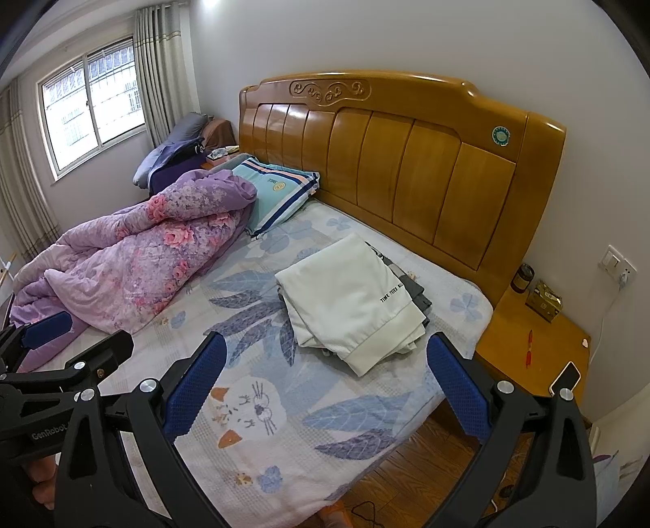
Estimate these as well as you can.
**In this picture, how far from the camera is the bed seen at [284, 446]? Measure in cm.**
about 44.2 cm

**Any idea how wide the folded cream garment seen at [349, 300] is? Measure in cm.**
about 31.1 cm

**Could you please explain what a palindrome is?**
A palindrome is a word or phrase that reads the same forwards and backwards, such as "level".

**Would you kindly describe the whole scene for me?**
This is a bedroom with a large wooden-headboard bed, covered by a leaf-patterned sheet with a cat face on it. A purple floral quilt, a pillow and some folded clothes lie on the bed, with a curtained window to the left and a wooden nightstand to the right. Black gripper parts with blue pads reach in from the bottom of the view.

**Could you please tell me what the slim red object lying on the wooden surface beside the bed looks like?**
A red pen

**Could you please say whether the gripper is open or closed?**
Open

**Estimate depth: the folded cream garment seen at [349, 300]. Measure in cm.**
about 62.1 cm

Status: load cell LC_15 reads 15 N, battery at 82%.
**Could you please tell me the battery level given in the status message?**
82%

